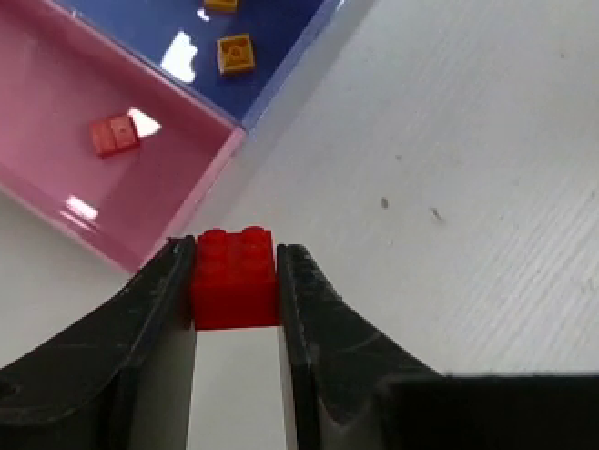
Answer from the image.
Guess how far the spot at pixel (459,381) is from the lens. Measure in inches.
roughly 1.4in
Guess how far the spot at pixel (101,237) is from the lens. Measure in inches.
roughly 13.4in
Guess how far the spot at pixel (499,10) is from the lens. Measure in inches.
roughly 14.7in
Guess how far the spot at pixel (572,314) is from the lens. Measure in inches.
roughly 14.7in
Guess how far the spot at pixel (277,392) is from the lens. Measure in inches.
roughly 14.0in
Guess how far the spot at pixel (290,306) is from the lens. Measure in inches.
roughly 4.3in
